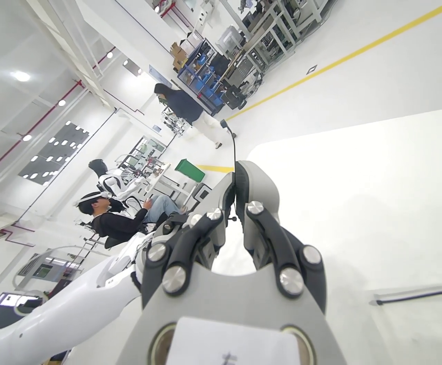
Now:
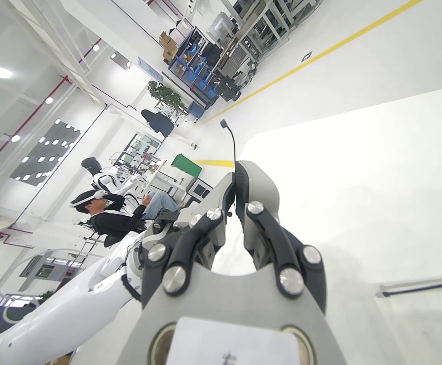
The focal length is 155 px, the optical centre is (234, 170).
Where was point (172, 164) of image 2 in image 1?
[176, 169]
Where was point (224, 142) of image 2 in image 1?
[228, 149]
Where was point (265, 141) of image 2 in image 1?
[269, 150]
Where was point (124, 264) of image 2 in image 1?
[133, 262]
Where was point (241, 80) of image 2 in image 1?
[247, 90]
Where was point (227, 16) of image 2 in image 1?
[235, 30]
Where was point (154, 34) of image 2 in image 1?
[166, 44]
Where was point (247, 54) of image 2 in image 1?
[253, 65]
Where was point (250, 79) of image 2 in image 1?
[256, 89]
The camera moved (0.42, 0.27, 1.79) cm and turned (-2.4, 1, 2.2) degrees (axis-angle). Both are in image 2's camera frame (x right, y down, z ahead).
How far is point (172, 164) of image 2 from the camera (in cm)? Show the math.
Match in image 1: (176, 169)
Lens distortion: small
Without the rotation = (176, 169) rotated by (2.4, -1, -2.2) degrees = (173, 165)
Shift in x = 173 - 172 = 1 px, too small to triangulate
Depth: about 255.0 cm
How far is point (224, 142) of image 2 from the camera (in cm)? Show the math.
Match in image 1: (228, 149)
Lens distortion: small
Without the rotation = (228, 149) rotated by (2.4, -1, -2.2) degrees = (224, 143)
Shift in y = 143 - 142 = 1 px, too small to triangulate
Depth: about 266.6 cm
